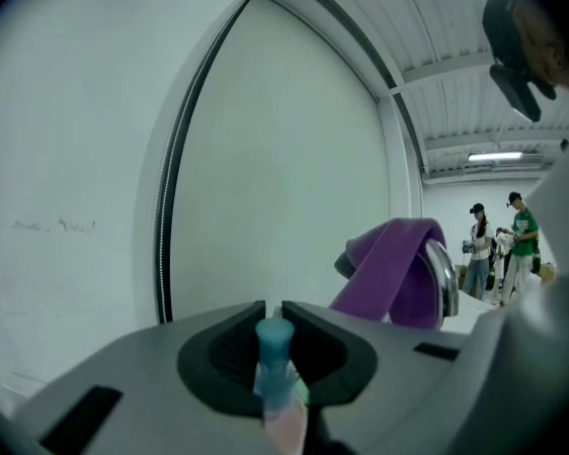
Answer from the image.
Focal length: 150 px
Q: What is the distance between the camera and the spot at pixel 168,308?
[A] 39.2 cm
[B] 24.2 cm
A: B
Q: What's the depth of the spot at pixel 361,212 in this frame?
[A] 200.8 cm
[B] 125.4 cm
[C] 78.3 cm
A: C
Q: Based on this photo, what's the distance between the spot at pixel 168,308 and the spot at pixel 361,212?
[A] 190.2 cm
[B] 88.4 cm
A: B
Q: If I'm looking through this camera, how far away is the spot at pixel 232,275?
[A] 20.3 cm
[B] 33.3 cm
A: B
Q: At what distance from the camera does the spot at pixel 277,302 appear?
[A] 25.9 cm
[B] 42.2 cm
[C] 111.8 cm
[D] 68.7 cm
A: B
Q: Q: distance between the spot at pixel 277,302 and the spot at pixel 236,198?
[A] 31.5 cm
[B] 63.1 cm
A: A
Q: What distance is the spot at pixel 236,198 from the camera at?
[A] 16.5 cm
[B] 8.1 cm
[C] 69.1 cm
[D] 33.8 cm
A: D
